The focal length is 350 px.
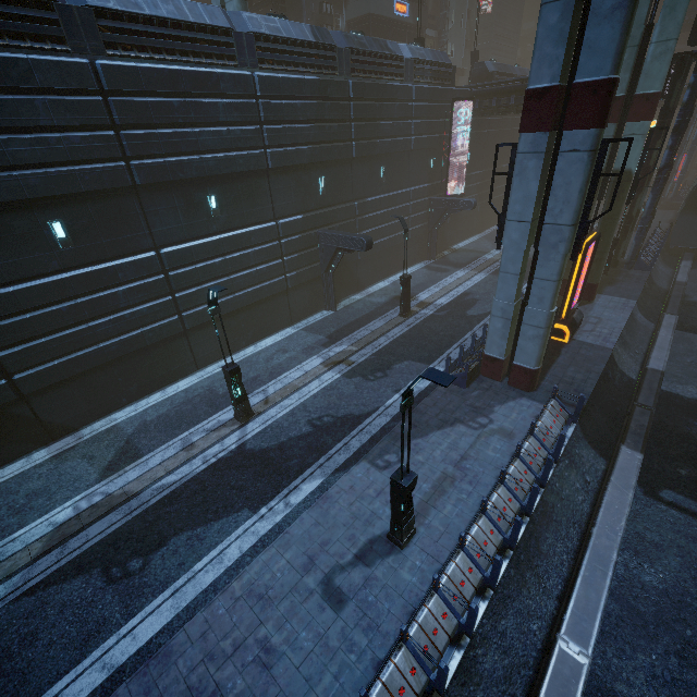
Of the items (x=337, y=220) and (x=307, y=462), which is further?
(x=337, y=220)

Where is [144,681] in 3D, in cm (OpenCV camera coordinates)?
(-423, 689, 722)

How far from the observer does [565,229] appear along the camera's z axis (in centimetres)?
1088

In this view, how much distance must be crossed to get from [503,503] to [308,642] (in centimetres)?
585

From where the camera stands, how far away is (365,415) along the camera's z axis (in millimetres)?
13664

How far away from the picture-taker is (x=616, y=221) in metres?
18.5

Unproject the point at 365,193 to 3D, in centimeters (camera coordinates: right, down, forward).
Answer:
(107, -980, 2202)

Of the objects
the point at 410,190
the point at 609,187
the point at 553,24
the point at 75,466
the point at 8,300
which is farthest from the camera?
the point at 410,190

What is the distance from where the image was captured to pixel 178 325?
15.5 m

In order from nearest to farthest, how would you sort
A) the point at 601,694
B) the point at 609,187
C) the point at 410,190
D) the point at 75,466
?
the point at 601,694
the point at 75,466
the point at 609,187
the point at 410,190

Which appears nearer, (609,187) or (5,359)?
(5,359)

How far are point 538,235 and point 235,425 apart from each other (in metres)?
13.0

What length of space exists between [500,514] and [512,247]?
28.4 feet

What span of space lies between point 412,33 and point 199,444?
41852mm

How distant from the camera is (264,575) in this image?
8836 mm

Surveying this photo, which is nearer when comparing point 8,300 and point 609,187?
point 8,300

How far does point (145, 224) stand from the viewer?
13.5m

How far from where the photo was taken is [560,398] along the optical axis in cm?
1381

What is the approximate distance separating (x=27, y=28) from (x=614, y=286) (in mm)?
29727

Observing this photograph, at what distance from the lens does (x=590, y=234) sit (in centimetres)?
1580

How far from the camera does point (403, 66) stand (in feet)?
70.5

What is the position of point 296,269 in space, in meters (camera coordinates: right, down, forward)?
(-2.94, -4.49, 19.80)

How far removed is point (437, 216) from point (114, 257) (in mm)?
22250
